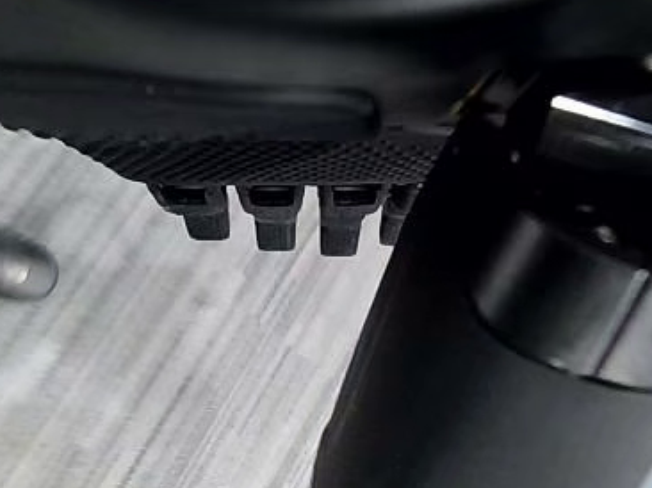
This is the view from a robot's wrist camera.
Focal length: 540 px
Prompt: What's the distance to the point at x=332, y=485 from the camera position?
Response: 82 millimeters

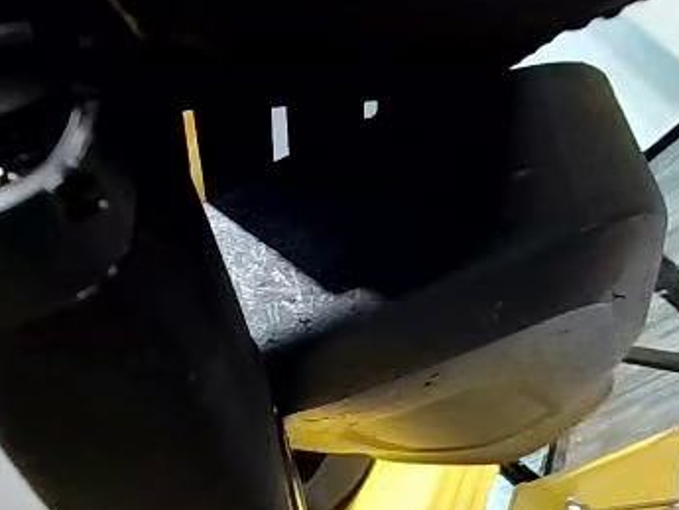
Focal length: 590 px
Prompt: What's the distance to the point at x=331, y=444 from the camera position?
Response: 96 millimeters

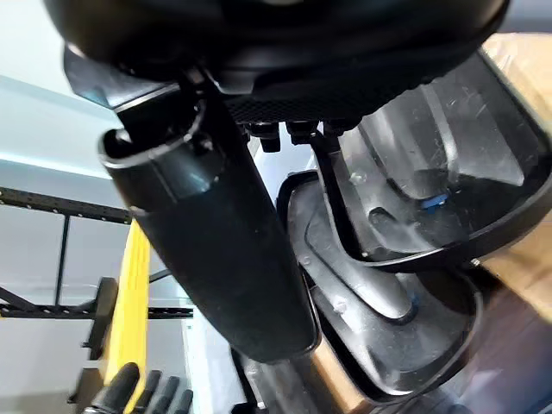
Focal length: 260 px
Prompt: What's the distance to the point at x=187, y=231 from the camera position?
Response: 66 millimeters

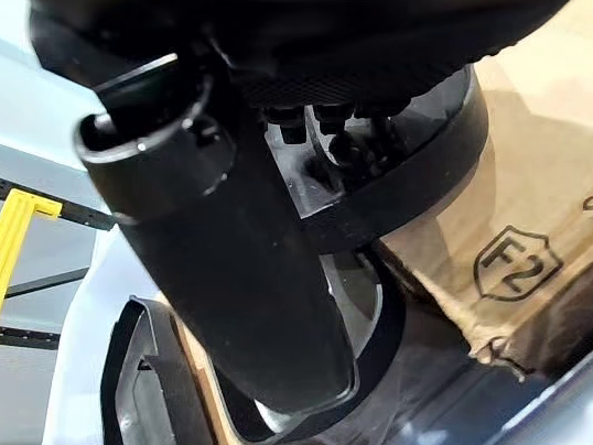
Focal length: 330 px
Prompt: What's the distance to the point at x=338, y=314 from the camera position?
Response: 96 millimeters

